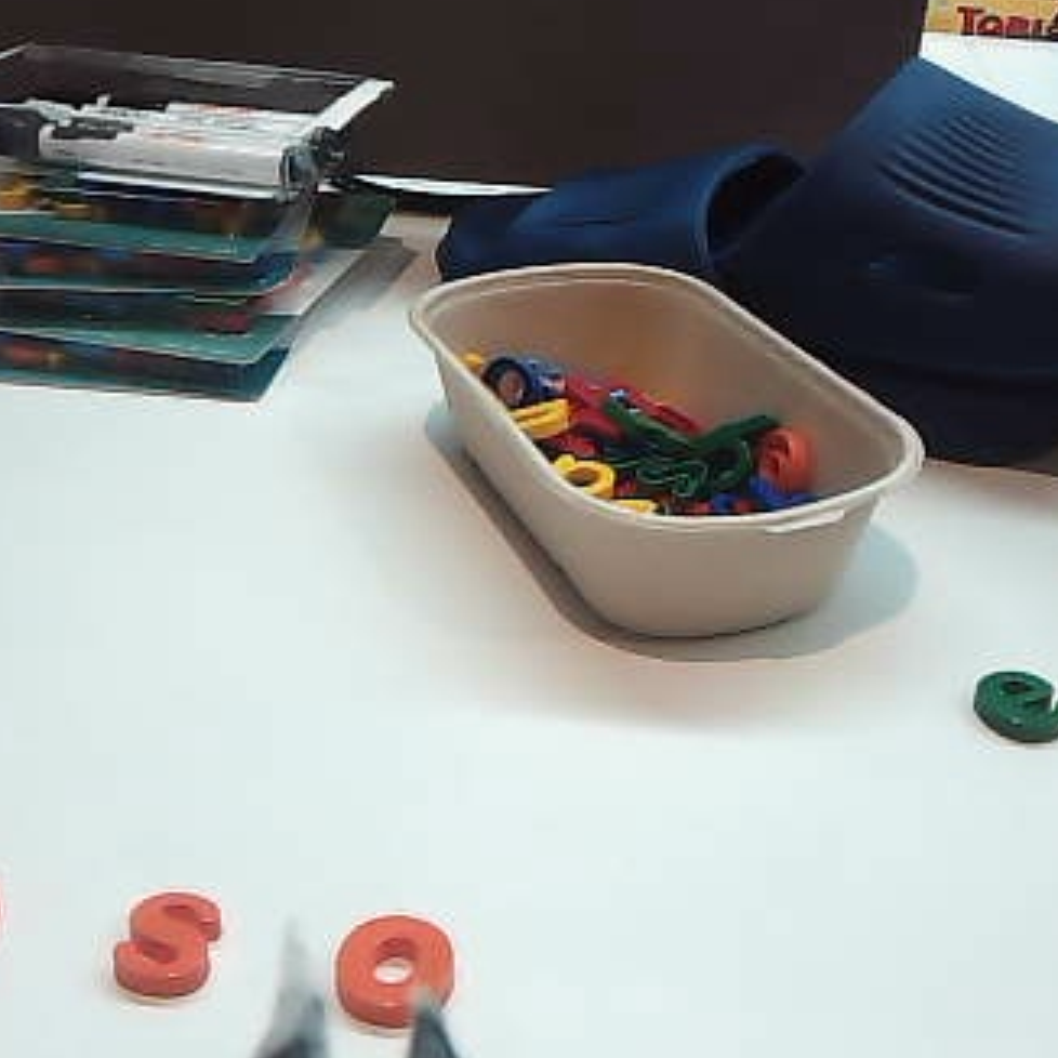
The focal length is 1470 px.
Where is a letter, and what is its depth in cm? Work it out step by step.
Pixel: (167, 962)
Edges: (118, 946), (206, 946)
Apparent size = 206 - 118 = 88 px
Actual size: about 1.8 cm
Distance from the camera = focal length * actual size / apparent size = 1470 * 1.8 / 88 = 30.1 cm
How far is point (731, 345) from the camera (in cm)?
50.8
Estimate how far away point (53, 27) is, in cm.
70.4
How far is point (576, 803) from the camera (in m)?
0.354
